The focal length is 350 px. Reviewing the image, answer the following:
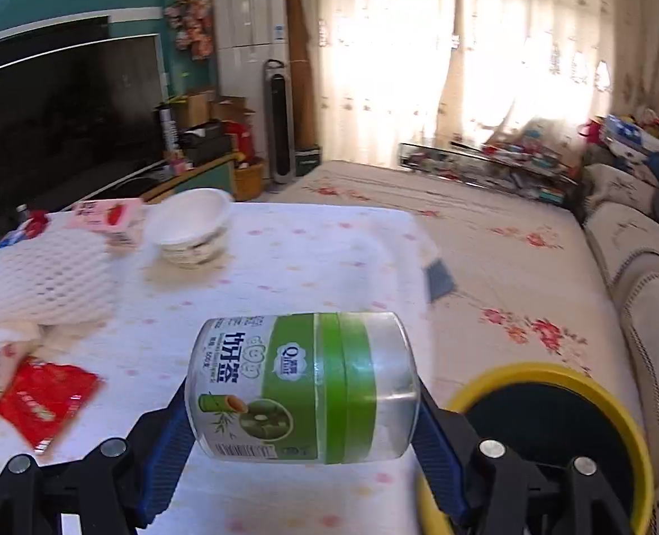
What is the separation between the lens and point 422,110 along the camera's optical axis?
7.975 ft

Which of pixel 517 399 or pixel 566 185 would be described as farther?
pixel 566 185

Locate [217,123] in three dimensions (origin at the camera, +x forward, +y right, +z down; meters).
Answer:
(2.024, -0.704, -0.949)

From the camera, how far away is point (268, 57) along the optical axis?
217.2 centimetres

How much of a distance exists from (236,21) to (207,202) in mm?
2435

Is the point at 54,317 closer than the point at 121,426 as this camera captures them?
No

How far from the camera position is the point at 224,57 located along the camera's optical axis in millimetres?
2119

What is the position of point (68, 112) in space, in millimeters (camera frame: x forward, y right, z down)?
(1247, -1287, -825)

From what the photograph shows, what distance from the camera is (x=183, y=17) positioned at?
5.789 ft

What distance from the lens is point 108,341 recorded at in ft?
0.813

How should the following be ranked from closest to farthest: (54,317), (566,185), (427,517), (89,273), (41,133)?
(427,517) < (54,317) < (89,273) < (41,133) < (566,185)

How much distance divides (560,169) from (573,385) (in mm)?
2352

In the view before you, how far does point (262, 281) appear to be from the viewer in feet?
1.045

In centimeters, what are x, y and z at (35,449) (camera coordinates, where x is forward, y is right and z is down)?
(14.8, -20.2, 12.4)

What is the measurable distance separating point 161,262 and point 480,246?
4.630 ft

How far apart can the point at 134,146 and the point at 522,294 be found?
209.3 cm

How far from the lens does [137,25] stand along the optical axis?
156.9 cm

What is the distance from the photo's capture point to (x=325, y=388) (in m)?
0.090

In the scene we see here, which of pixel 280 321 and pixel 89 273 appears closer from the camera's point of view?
pixel 280 321

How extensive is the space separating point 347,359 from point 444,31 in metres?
2.768

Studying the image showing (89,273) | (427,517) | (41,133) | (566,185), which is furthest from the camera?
(566,185)

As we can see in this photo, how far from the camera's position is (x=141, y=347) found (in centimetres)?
24.5

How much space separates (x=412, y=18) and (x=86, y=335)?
277.9 centimetres
